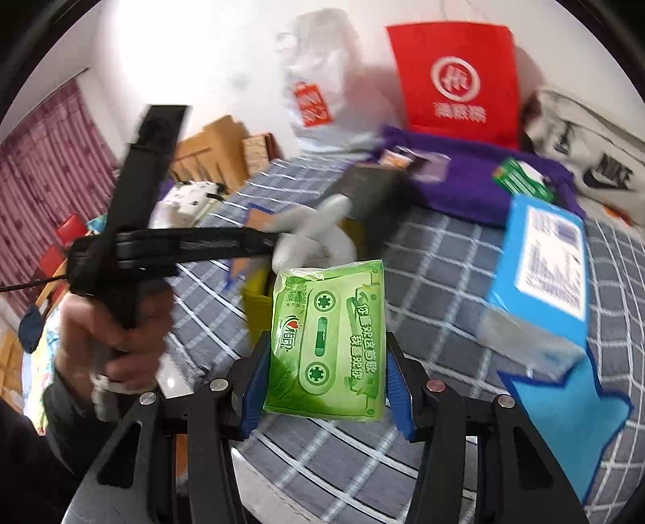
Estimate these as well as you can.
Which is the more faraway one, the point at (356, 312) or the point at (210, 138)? It would be the point at (210, 138).
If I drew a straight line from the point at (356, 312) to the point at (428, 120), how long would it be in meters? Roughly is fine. It's about 0.46 m.
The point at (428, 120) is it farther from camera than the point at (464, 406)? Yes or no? Yes
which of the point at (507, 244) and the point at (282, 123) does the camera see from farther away The point at (282, 123) sits farther back.
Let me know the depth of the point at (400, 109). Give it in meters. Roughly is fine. The depth is 0.44 m.
